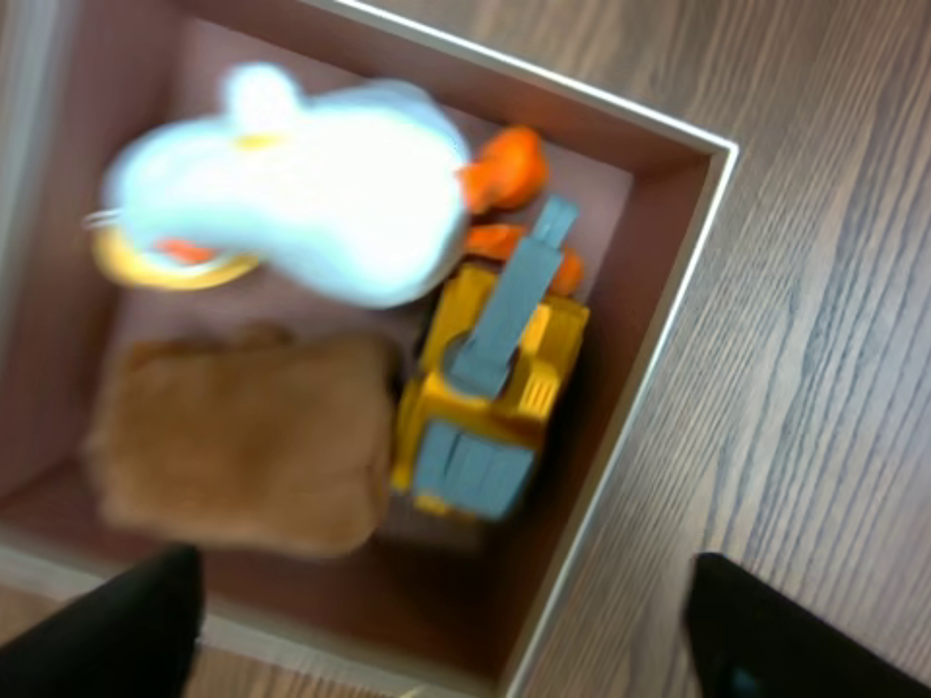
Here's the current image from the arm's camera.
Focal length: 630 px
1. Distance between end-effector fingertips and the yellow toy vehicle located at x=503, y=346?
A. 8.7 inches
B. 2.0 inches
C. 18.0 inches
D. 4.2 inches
D
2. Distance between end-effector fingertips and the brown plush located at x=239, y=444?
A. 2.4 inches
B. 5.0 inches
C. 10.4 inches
B
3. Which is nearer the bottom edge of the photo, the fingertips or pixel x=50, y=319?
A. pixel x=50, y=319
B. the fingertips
B
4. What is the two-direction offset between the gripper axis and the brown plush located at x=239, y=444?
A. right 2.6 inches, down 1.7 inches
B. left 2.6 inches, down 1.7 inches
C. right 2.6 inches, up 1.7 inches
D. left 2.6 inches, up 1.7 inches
B
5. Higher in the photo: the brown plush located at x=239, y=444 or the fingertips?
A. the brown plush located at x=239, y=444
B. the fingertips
A
